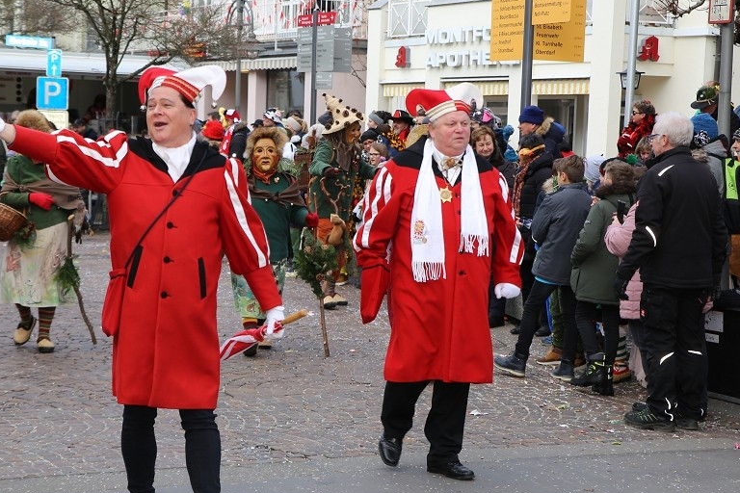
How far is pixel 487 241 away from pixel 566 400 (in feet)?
8.90

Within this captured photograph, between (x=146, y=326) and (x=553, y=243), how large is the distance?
4.98 m

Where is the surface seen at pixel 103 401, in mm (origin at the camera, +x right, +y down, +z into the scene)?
(-1765, 1025, 8194)

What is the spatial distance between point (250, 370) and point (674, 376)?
10.9 ft

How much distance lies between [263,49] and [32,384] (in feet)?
86.5

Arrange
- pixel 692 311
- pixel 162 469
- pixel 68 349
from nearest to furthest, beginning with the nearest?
1. pixel 162 469
2. pixel 692 311
3. pixel 68 349

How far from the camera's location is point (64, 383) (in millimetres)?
8770

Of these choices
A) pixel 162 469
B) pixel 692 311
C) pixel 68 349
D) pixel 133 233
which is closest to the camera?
pixel 133 233

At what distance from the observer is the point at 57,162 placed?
4980mm

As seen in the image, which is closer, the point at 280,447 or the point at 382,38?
the point at 280,447

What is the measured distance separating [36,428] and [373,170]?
643cm

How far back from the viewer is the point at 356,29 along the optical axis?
32.1 m

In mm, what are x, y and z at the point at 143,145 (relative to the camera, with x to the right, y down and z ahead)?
(-956, -425, 5234)

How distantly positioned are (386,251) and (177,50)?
23.0 meters

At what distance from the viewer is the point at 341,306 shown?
13461 mm

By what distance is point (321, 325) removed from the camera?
10967mm

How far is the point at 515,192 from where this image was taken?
11560 mm

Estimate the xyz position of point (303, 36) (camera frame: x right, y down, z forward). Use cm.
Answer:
(-98, -306, 1819)

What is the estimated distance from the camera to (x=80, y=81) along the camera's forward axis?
3777 centimetres

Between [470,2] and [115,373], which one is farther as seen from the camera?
[470,2]

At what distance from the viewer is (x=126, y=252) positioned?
5.13m

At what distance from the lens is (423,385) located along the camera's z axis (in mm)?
6592

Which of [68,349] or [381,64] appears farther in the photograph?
[381,64]
